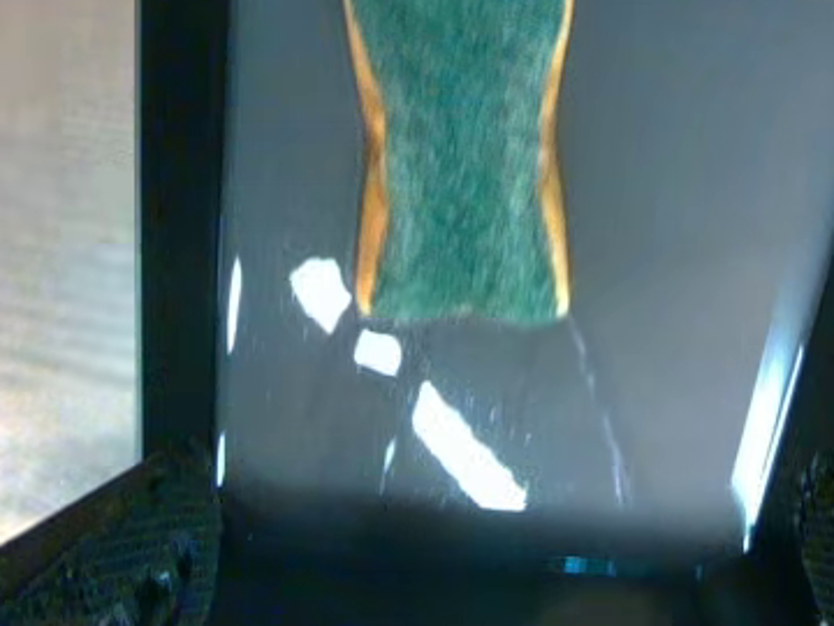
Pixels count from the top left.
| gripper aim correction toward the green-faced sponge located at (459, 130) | left: 12 mm and up: 13 mm |
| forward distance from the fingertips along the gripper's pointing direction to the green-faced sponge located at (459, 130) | 94 mm |
